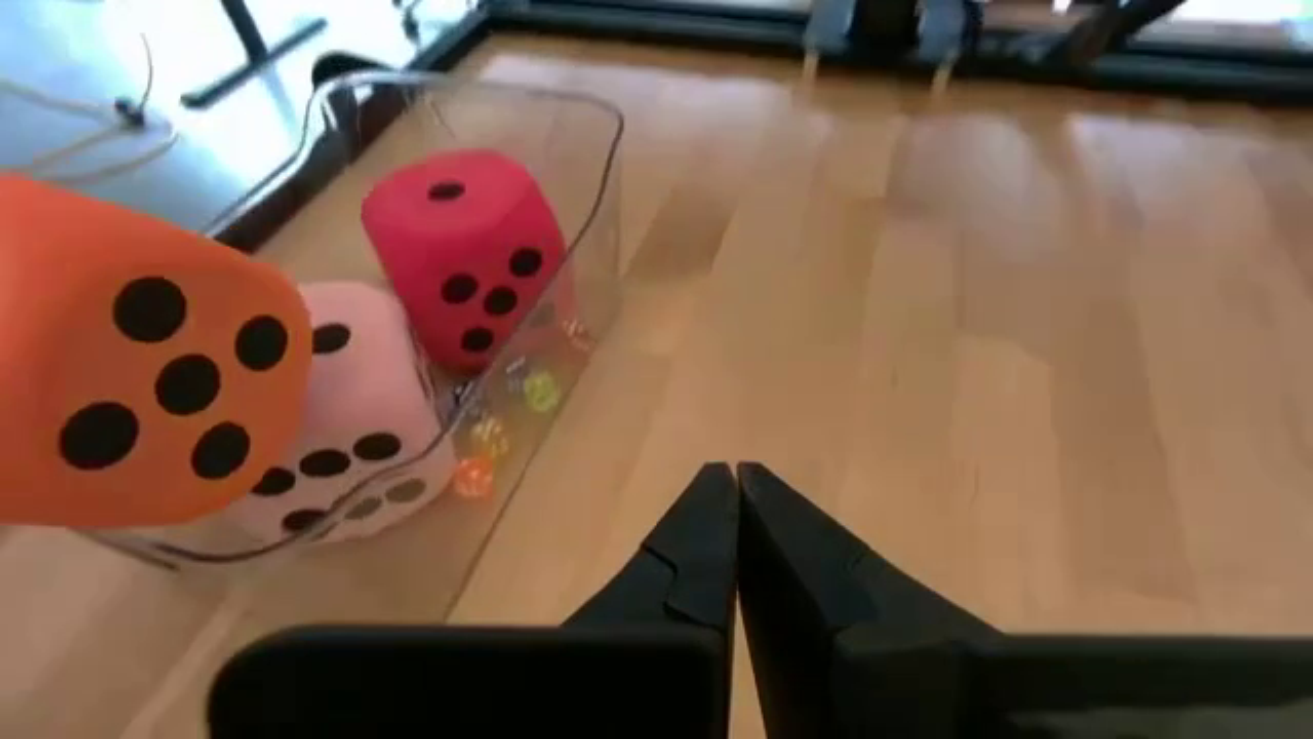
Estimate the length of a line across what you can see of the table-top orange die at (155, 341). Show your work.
Physical span ≈ 8.6 cm
Edge pixels: (155, 220), (155, 524)
Span in the image = 524 − 220 = 304 px
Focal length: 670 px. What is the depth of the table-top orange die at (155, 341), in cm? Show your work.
Distance = focal length × physical span / span in the image = 670 × 8.6 / 304 = 19.0 cm
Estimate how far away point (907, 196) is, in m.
0.474
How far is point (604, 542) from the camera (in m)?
0.305
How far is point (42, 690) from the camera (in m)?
0.267
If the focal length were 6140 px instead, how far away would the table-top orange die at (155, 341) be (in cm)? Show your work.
Distance = focal length × physical span / span in the image = 6140 × 8.6 / 304 = 173.7 cm
